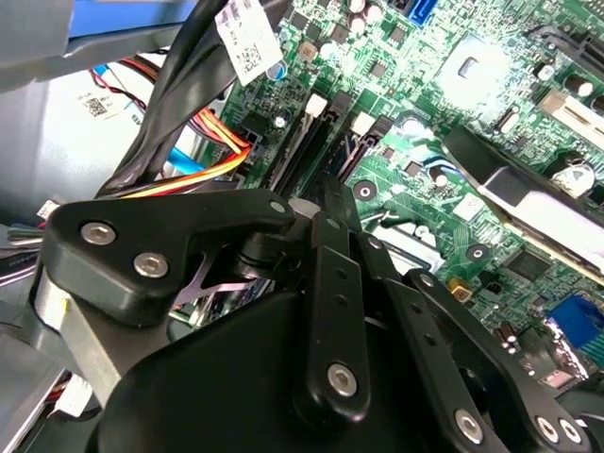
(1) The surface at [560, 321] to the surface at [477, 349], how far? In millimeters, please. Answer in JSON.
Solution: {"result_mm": 164}
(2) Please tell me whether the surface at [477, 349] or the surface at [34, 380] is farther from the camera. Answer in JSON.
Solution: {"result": "surface at [34, 380]"}
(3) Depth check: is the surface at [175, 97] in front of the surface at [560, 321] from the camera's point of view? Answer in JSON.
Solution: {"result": true}
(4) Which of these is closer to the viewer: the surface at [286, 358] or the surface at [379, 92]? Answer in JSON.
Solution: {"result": "surface at [286, 358]"}
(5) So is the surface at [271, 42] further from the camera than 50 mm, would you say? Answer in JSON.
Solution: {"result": true}
